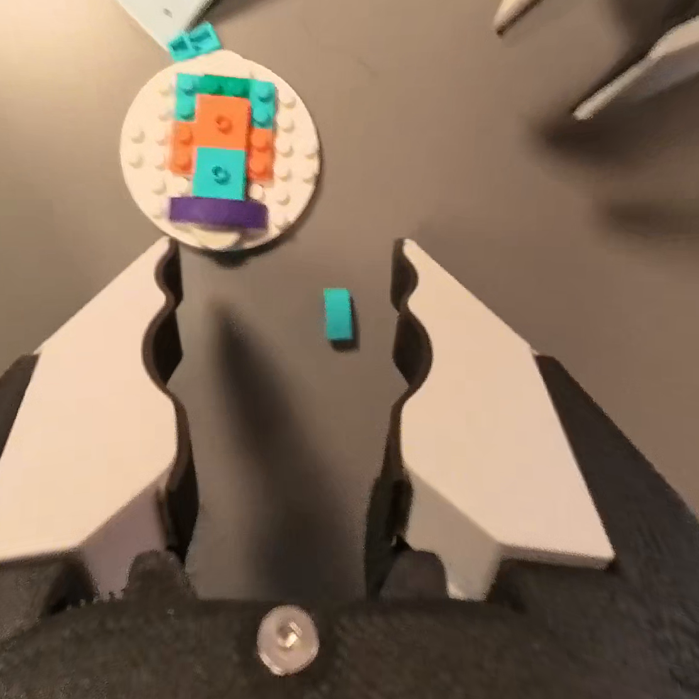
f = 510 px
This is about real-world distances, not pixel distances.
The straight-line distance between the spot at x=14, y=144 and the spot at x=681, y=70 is 20 cm.
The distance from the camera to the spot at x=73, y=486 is 7 cm.
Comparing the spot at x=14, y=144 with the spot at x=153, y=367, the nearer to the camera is the spot at x=153, y=367.
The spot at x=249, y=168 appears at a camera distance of 16 cm.
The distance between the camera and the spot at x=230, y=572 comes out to 17 cm.
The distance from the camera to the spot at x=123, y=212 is 15 cm.
